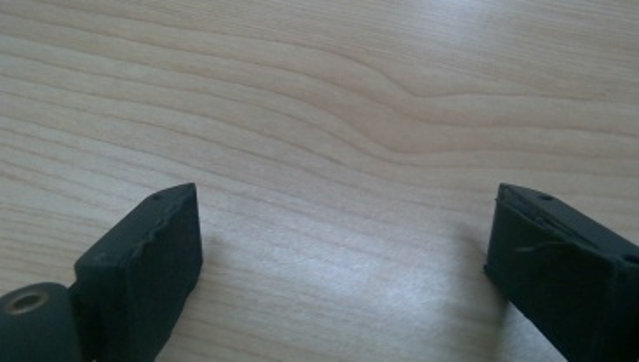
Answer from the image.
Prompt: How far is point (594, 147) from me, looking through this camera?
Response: 12.2 centimeters

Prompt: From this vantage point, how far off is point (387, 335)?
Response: 9.4 centimeters

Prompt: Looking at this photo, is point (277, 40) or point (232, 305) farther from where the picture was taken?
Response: point (277, 40)

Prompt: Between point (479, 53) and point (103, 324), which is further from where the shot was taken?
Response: point (479, 53)

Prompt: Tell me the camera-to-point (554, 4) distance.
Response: 15.6 centimeters

